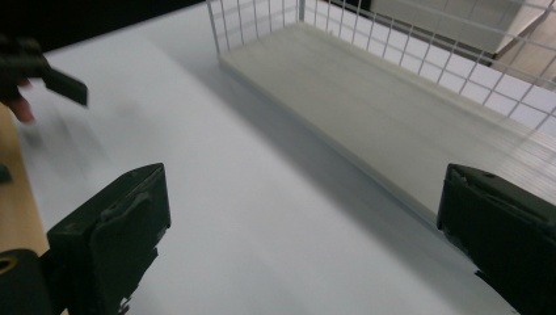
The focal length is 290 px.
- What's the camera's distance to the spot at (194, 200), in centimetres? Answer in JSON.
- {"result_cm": 25.5}
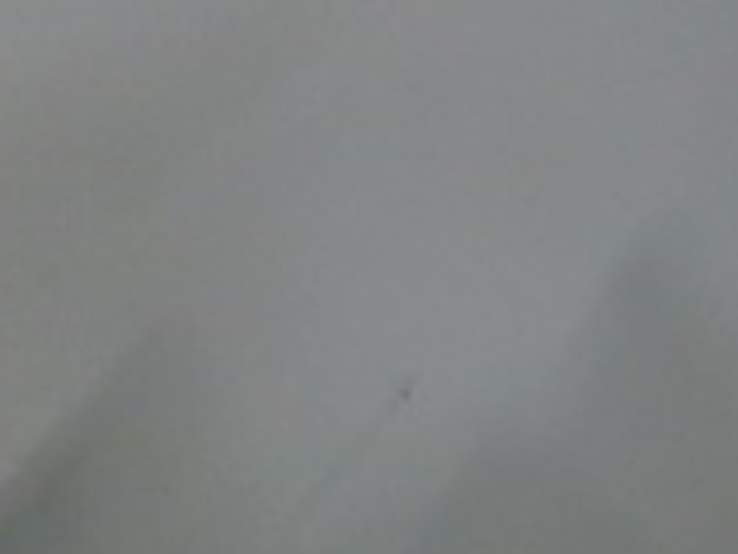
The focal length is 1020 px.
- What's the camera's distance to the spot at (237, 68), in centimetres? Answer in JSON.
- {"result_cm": 15.0}
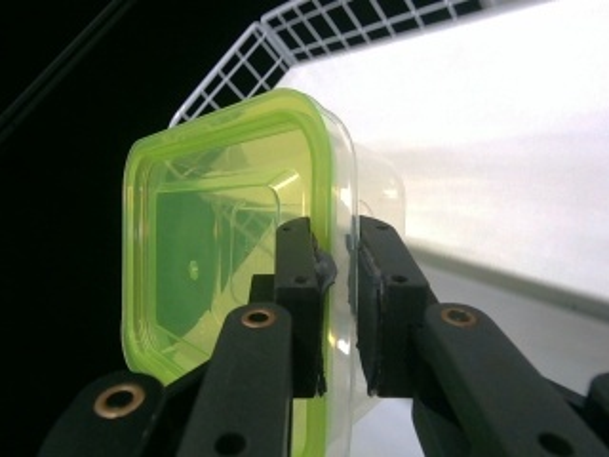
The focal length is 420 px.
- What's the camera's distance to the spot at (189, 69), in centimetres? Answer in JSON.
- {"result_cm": 115.5}
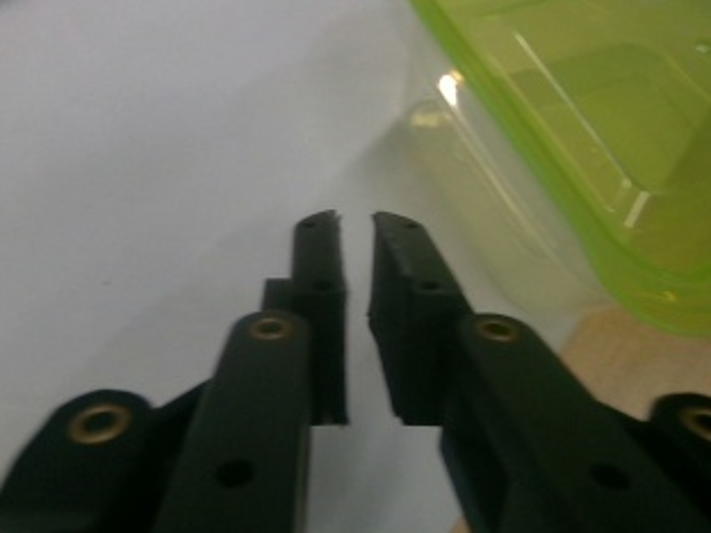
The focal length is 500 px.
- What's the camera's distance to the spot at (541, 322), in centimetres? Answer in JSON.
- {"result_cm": 14.8}
